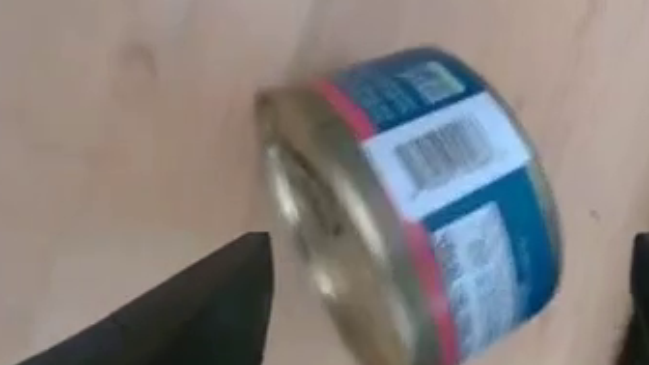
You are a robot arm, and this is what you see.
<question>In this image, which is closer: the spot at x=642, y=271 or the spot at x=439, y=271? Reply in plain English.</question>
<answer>the spot at x=642, y=271</answer>
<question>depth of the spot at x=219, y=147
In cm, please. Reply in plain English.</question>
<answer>The depth is 19.4 cm.</answer>
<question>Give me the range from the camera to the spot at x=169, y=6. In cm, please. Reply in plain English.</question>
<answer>I'd say 18.3 cm.</answer>
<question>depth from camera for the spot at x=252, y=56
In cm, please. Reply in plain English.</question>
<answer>It's 19.1 cm away.</answer>
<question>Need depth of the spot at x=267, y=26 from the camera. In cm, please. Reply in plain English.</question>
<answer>19.1 cm from the camera.</answer>
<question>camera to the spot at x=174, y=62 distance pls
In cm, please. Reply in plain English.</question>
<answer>Its depth is about 18.6 cm.</answer>
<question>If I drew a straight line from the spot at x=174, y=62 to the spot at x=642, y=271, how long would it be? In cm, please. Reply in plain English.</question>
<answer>Approximately 14.0 cm.</answer>
